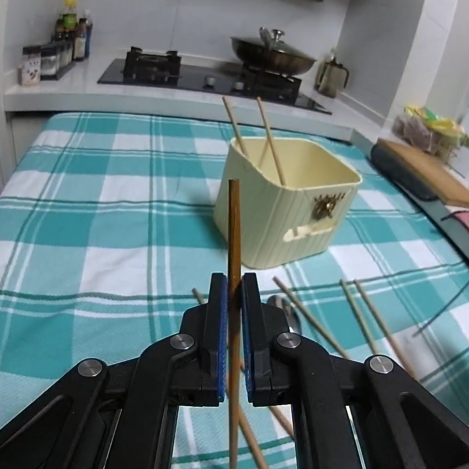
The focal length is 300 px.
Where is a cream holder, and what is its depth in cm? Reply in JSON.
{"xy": [281, 219], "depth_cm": 32.8}
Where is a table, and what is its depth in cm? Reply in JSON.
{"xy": [78, 224], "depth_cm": 36.0}
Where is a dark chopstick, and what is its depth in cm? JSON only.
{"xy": [234, 234], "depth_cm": 13.9}
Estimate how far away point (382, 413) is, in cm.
4.5
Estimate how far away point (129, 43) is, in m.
1.060
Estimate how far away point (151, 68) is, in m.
0.845
